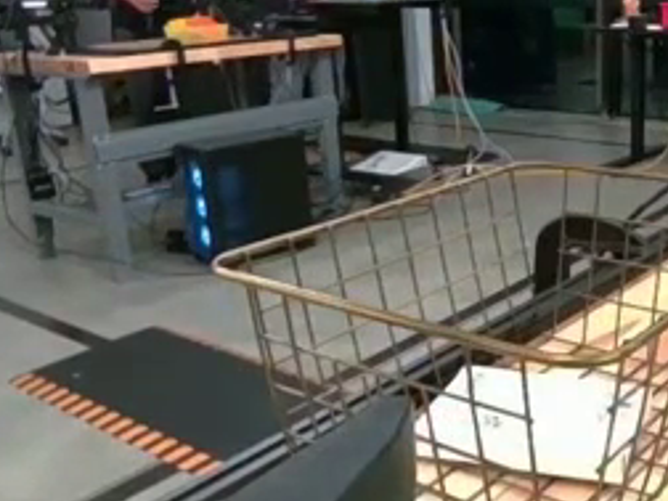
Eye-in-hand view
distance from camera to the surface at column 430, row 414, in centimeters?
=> 49.6 centimeters
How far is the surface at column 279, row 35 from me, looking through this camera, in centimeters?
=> 330.5 centimeters
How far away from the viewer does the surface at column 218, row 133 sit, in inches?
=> 137.4 inches
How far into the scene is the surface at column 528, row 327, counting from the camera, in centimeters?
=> 59.9 centimeters
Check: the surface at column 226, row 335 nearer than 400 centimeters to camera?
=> yes
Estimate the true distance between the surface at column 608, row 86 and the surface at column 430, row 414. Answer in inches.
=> 176.2 inches
